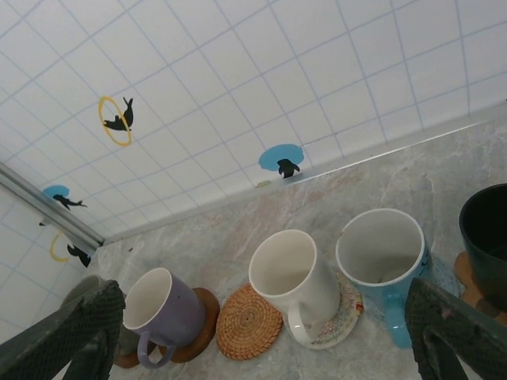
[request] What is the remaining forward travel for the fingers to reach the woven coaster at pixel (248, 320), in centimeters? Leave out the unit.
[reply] 25.1
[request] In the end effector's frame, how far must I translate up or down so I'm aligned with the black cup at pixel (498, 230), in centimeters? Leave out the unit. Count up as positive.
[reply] -11.9
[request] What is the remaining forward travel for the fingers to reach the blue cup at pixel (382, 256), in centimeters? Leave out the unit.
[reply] 22.2
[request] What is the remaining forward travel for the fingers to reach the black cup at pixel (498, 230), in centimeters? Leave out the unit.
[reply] 20.2
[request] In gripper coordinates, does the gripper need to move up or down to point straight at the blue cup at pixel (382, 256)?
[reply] down
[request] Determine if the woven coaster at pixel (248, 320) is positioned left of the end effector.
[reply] Yes
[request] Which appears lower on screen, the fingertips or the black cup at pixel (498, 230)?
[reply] The fingertips
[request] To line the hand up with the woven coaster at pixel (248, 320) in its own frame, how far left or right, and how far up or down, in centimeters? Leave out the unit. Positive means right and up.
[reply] [-1.7, -30.3]
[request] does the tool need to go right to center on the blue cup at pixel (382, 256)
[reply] Yes
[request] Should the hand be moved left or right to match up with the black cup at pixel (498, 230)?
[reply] right
